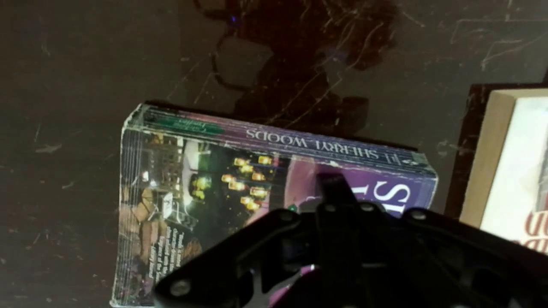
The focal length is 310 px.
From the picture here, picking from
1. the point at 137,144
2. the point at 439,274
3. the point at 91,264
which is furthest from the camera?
the point at 91,264

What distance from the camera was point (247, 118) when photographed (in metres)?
0.18

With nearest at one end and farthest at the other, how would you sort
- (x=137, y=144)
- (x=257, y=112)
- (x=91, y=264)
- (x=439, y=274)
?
(x=439, y=274), (x=137, y=144), (x=257, y=112), (x=91, y=264)

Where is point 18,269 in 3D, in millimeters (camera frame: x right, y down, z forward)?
(-183, 80, 223)

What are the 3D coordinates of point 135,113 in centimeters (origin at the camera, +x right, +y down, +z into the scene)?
(-7.6, -2.4, 17.0)

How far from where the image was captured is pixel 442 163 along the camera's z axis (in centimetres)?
19.5

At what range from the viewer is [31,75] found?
17.1cm

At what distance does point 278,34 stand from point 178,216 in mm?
111

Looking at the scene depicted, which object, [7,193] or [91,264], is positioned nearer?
[7,193]

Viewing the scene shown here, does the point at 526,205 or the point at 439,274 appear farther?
the point at 526,205

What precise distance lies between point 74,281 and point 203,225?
5.12 inches

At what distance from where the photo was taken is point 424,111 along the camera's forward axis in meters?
0.18

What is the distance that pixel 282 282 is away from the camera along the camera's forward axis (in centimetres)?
11.8

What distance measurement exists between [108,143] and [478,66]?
21.4 centimetres

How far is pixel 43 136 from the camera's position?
185mm

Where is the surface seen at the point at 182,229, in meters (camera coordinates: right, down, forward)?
(-0.052, 0.040, 0.174)

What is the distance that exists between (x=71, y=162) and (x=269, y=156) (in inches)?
4.91

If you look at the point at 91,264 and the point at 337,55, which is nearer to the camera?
the point at 337,55

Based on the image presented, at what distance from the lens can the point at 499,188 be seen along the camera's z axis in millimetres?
181

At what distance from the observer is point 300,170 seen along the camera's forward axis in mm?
163

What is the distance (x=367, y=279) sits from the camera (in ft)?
0.28

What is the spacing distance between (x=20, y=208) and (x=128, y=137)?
0.363ft

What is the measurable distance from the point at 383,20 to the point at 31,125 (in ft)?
0.67
